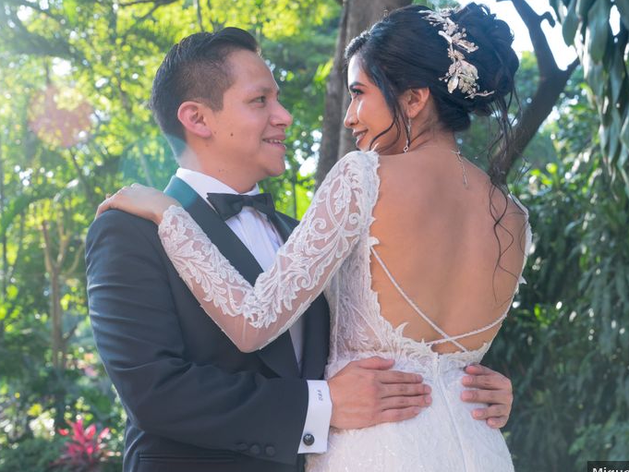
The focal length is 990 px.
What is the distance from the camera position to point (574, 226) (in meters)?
7.85

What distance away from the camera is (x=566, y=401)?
29.0ft

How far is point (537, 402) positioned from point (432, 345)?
6.73 m

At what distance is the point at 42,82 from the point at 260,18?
325cm

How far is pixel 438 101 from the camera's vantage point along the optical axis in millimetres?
2535

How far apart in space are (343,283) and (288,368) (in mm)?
248

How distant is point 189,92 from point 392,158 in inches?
26.9

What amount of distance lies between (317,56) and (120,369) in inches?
413

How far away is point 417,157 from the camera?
244 centimetres

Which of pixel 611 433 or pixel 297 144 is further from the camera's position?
pixel 297 144

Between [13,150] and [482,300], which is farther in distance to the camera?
[13,150]

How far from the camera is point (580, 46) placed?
423cm

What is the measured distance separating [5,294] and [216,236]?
8.53 m

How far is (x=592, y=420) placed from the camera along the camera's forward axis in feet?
27.8

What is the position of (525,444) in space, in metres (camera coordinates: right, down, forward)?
(1.84, 1.83, 8.66)

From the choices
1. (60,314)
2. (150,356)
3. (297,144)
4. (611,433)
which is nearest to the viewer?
(150,356)

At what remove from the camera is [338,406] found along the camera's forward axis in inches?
92.0

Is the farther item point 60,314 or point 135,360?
point 60,314

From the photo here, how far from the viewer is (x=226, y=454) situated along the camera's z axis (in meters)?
2.31

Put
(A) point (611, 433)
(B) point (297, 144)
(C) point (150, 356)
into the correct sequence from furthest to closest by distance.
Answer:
(B) point (297, 144)
(A) point (611, 433)
(C) point (150, 356)

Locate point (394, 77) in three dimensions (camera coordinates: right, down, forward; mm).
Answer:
(204, -403, 2512)

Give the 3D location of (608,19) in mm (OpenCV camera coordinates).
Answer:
(1220, -898, 4096)

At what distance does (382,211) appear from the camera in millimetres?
2341
